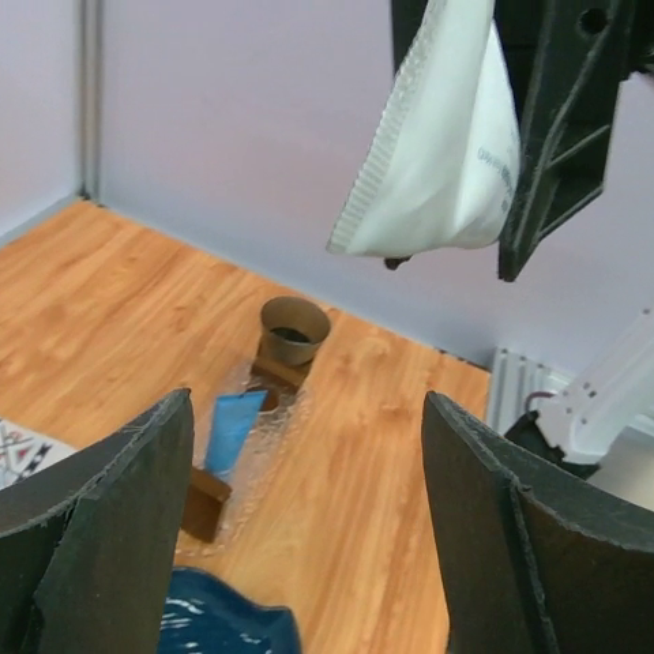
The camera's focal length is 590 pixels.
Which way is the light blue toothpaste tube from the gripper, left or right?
left

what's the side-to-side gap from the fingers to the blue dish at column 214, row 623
left by 81 mm

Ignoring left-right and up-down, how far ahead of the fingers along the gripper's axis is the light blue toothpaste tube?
roughly 190 mm

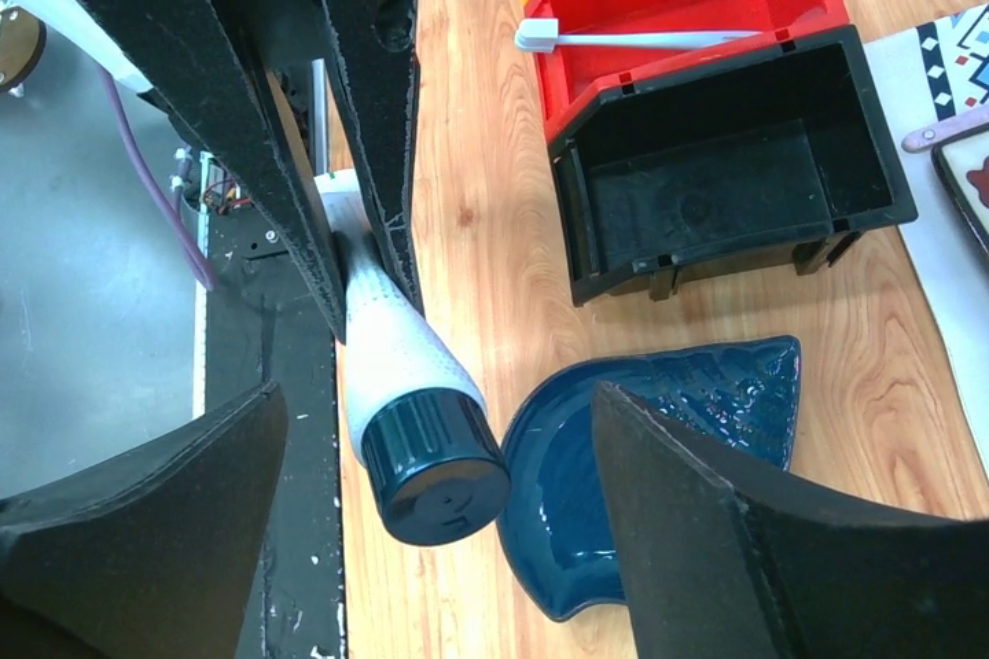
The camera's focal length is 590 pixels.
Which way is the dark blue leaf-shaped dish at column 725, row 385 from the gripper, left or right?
right

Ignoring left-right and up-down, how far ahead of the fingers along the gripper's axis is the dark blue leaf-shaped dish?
roughly 117 mm

